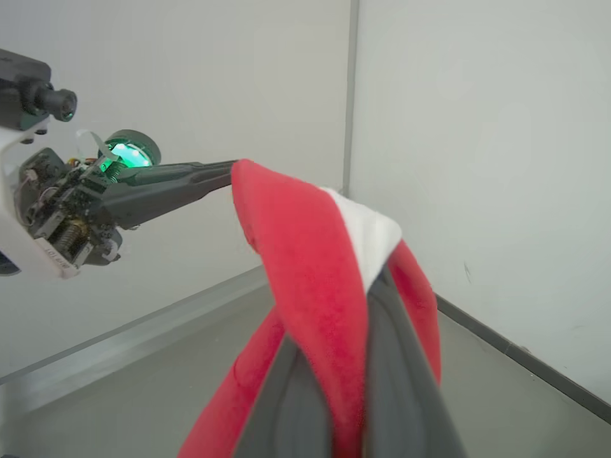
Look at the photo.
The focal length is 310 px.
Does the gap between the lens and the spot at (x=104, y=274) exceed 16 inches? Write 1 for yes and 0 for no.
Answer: 1
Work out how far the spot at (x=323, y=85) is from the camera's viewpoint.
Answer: About 36 inches.
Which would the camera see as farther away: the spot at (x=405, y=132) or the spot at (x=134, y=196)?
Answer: Looks like the spot at (x=405, y=132).
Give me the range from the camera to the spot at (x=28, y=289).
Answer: Somewhere near 27 inches.
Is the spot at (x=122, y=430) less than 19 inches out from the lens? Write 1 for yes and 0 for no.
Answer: 0
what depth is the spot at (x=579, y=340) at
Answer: It's about 25 inches away.
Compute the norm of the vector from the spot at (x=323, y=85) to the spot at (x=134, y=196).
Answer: Close to 32 inches.
